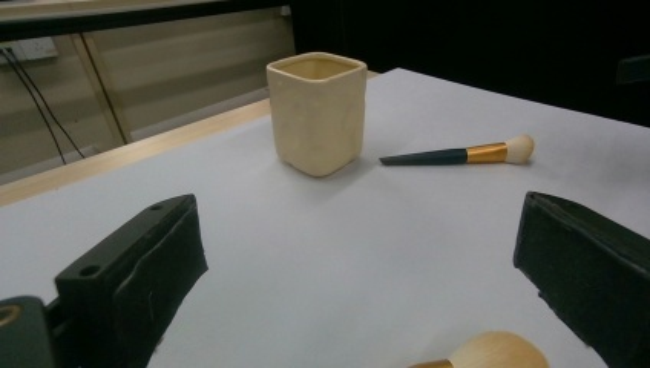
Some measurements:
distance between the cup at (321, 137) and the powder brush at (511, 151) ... 21.8 centimeters.
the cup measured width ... 9.5 centimeters.
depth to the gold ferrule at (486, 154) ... 37.3 centimeters.
